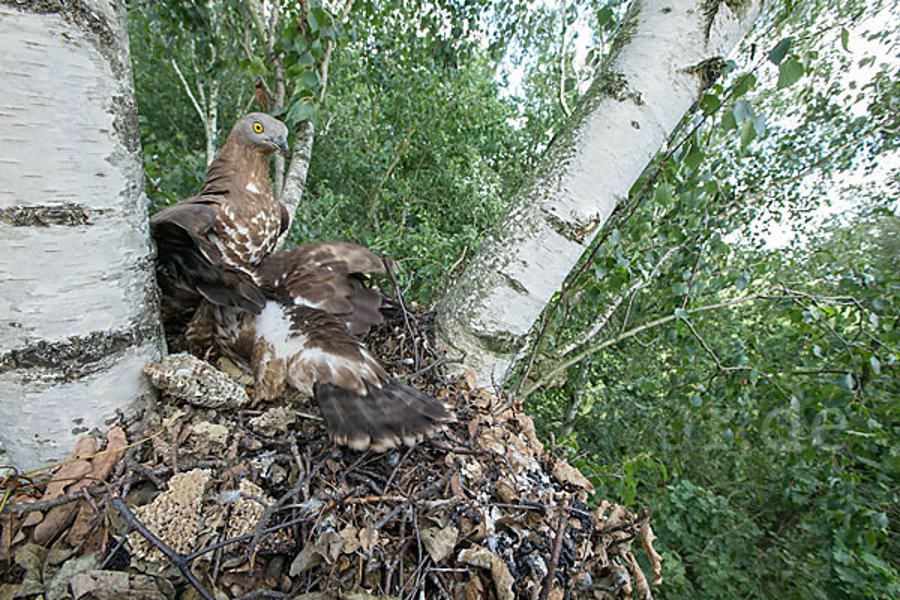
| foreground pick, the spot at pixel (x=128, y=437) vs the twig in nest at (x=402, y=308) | the spot at pixel (x=128, y=437) |
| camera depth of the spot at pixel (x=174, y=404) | 0.443 m |
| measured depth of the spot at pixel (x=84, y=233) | 0.358 m |
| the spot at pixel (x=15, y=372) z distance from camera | 0.355 m |
